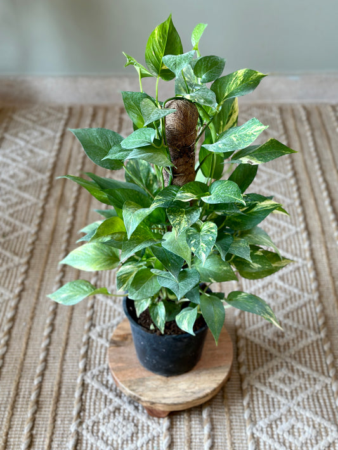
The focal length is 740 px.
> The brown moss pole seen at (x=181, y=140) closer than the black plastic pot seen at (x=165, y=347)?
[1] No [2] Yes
[2] Yes
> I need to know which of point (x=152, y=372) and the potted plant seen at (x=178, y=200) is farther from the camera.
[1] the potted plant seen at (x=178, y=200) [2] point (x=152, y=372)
[2] point (x=152, y=372)
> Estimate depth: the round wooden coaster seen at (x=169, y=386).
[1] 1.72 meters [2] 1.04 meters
[1] 1.72 meters
